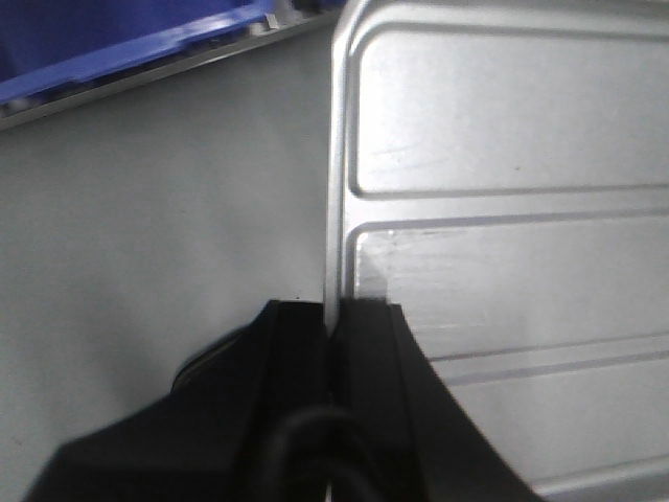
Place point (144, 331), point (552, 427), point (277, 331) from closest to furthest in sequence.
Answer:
point (277, 331) → point (552, 427) → point (144, 331)

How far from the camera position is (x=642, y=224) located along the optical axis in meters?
0.157

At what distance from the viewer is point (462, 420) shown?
75 mm

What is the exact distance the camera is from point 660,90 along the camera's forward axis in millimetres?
147

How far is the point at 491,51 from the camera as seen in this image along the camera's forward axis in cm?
13.5

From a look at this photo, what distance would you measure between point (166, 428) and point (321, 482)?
0.022 m

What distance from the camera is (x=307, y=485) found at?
0.070m

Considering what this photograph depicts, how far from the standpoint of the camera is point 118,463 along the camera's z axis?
55 mm

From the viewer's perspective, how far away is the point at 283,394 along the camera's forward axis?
82 millimetres

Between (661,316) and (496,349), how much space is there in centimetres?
5.8

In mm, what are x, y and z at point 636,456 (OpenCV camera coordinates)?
(110, 80, 178)

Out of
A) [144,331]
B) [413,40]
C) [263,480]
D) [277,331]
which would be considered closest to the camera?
[263,480]

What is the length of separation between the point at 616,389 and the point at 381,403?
132mm

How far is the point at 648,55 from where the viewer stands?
5.69 inches

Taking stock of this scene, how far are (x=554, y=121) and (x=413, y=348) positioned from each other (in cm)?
8.3

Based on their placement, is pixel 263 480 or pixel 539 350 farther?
pixel 539 350

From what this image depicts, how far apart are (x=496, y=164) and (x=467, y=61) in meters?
0.029

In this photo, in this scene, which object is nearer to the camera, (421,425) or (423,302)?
(421,425)

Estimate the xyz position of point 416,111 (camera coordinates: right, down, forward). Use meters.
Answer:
(0.025, -0.031, 0.135)

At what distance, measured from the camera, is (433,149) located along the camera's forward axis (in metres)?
0.137

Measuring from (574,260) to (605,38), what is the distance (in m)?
0.064

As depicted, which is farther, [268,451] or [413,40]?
[413,40]

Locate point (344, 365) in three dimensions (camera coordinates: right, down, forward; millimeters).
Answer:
(4, 24, 90)
